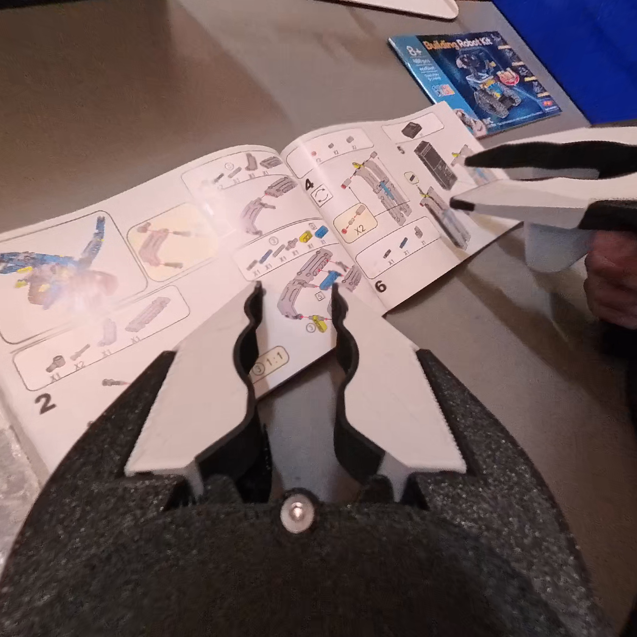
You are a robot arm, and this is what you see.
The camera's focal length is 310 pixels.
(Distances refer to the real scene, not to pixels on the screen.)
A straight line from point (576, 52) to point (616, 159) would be 0.300 meters long.
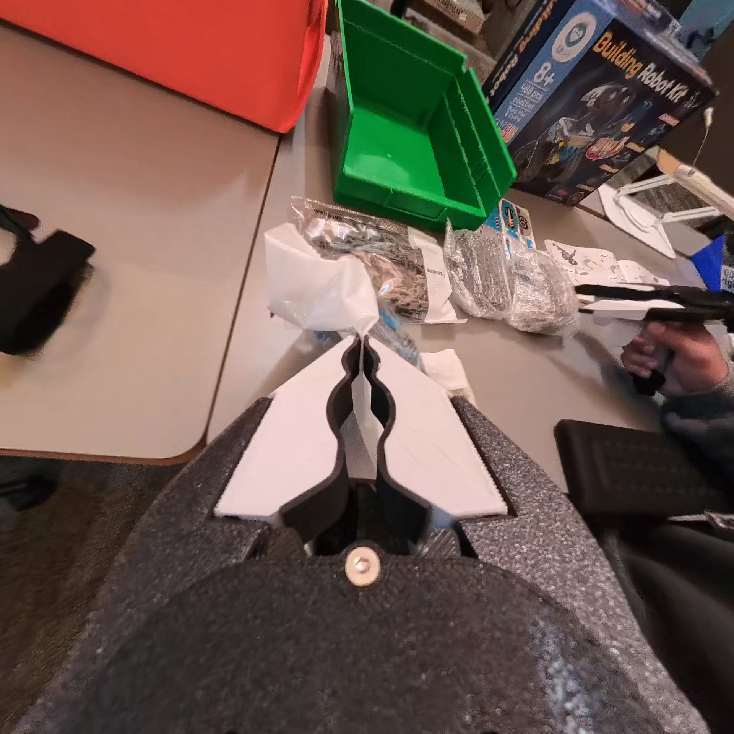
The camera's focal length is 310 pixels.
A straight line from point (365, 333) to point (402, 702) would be 0.110 meters long.
